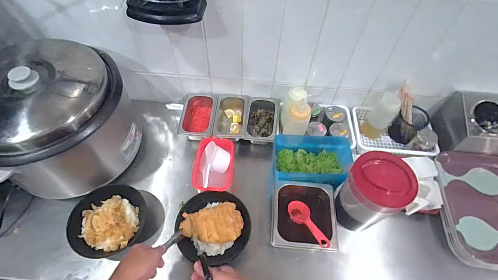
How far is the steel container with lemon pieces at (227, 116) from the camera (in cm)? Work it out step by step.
Edge pixels: (234, 94), (227, 138)
Real size ~ 14.6 cm
Size in pixels = sqrt((234 - 227)**2 + (138 - 94)**2) = 45 px
Focal length ~ 280 px
Depth = focal length * real size / size in pixels = 280 * 14.6 / 45 = 90.8 cm
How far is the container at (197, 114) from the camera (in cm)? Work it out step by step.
Edge pixels: (197, 94), (197, 140)
Real size ~ 15.1 cm
Size in pixels = 140 - 94 = 46 px
Depth = focal length * real size / size in pixels = 280 * 15.1 / 46 = 91.9 cm
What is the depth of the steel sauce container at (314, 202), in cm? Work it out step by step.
Edge pixels: (304, 182), (304, 249)
Real size ~ 17.8 cm
Size in pixels = 249 - 182 = 67 px
Depth = focal length * real size / size in pixels = 280 * 17.8 / 67 = 74.4 cm
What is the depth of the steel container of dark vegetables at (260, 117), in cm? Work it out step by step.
Edge pixels: (267, 98), (259, 144)
Real size ~ 15.4 cm
Size in pixels = sqrt((267 - 259)**2 + (144 - 98)**2) = 47 px
Depth = focal length * real size / size in pixels = 280 * 15.4 / 47 = 91.7 cm
